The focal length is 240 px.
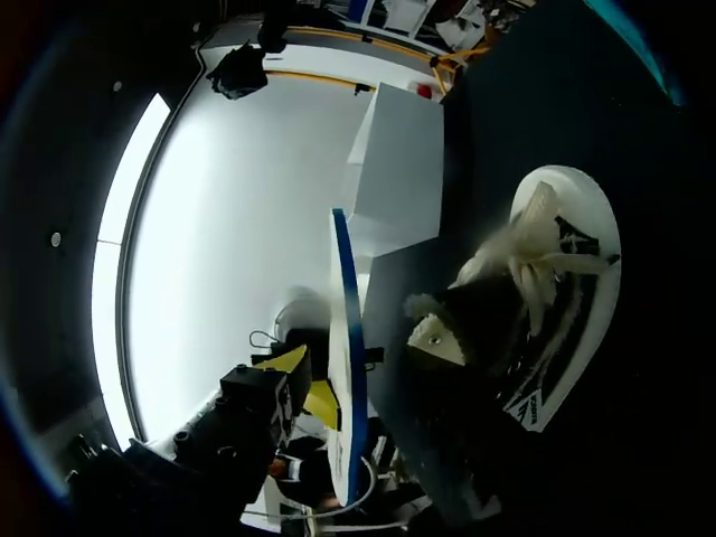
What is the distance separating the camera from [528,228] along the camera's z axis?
0.095 metres

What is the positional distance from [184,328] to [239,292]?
55.1 cm

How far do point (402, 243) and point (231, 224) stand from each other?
140.7cm

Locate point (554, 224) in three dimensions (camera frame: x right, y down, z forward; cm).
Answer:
(10.3, -2.2, 9.2)

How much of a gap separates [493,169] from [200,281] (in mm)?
1730

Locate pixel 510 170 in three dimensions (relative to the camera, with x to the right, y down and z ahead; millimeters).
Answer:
(169, -107, 209)

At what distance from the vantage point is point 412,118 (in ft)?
1.187

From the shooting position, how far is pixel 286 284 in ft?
4.980

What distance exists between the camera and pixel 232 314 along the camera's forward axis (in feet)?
4.654

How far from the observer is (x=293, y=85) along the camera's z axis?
1.501 m

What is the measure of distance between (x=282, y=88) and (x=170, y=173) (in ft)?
3.809

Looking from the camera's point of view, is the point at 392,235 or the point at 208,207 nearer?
the point at 392,235

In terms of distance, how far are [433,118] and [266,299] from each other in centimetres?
143.7

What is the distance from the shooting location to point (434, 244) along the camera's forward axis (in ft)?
1.214

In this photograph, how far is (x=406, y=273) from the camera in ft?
1.514

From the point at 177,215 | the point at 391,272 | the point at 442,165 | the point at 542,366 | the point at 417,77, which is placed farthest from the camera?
the point at 417,77

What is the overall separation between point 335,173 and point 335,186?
0.311 feet

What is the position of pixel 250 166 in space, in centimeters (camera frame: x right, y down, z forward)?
(-79.3, -72.4, 147.4)

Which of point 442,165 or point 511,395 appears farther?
point 442,165

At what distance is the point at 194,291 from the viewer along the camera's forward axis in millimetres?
1367

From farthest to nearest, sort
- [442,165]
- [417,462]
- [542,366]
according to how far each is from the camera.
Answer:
[442,165]
[417,462]
[542,366]

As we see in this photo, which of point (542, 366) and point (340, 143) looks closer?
point (542, 366)

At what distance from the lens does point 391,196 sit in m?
0.345
